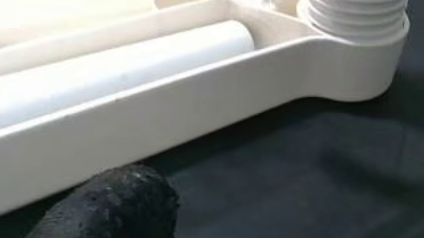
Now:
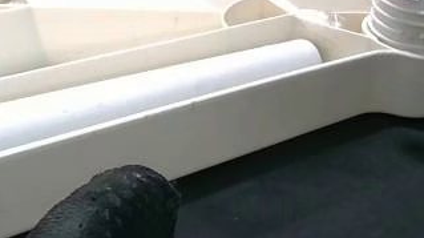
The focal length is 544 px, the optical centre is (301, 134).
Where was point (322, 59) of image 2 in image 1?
[255, 45]
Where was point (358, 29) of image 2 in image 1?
[292, 13]
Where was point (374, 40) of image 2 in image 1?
[308, 25]
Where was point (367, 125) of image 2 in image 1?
[303, 109]
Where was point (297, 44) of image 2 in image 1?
[230, 27]
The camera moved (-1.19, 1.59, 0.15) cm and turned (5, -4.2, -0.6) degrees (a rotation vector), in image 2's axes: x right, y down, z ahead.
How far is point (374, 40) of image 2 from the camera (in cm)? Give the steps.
Match in image 1: (308, 25)
Lens distortion: small
Without the rotation = (308, 25) rotated by (-5, 4.2, 0.6) degrees = (349, 74)
Shift in y = 74 − 40 = 34 px
Pixels from centre = 74 − 134 = -60 px
Depth = (focal length × move down − pixels from centre × move ahead) ÷ shift = (544 × 1.59 − (-60) × 0.15) ÷ 34 = (864.96 − (-9)) ÷ 34 = 873.96 ÷ 34 = 25.7 cm
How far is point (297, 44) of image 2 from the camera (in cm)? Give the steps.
Match in image 1: (230, 27)
Lens distortion: small
Without the rotation = (230, 27) rotated by (-5, 4.2, 0.6) degrees = (272, 76)
Shift in y = 76 − 44 = 32 px
Pixels from centre = 76 − 134 = -58 px
Depth = (focal length × move down − pixels from centre × move ahead) ÷ shift = (544 × 1.59 − (-58) × 0.15) ÷ 32 = (864.96 − (-8.7)) ÷ 32 = 873.66 ÷ 32 = 27.3 cm
